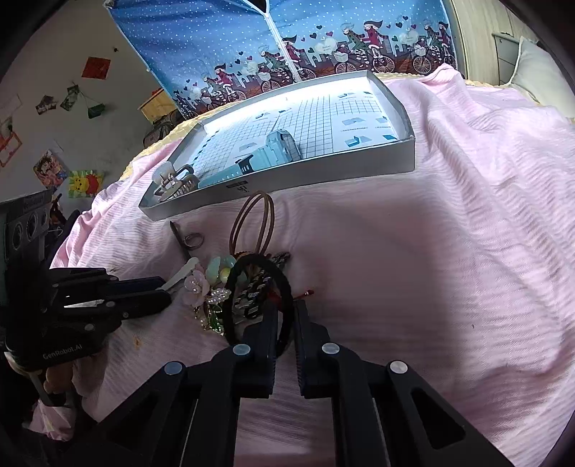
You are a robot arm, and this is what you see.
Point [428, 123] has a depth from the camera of 0.154 m.
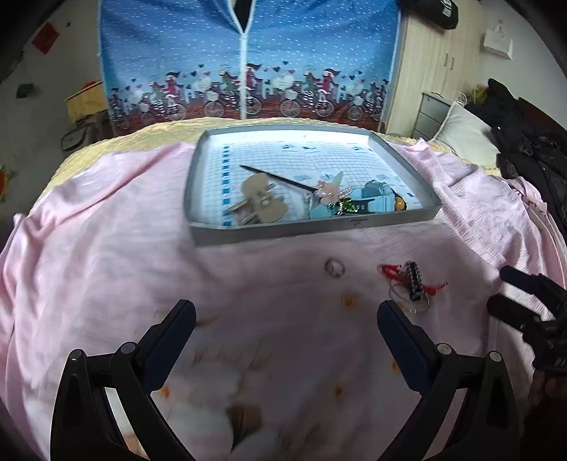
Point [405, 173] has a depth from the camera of 0.340 m.
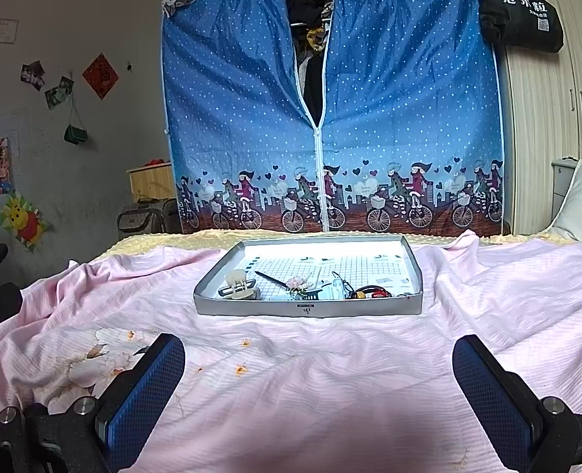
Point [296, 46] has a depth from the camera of 1.246 m.
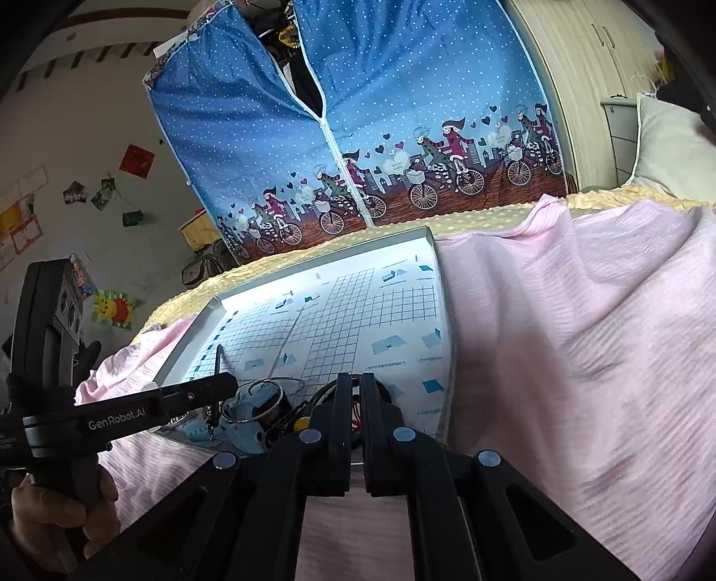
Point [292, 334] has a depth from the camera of 0.289 m.
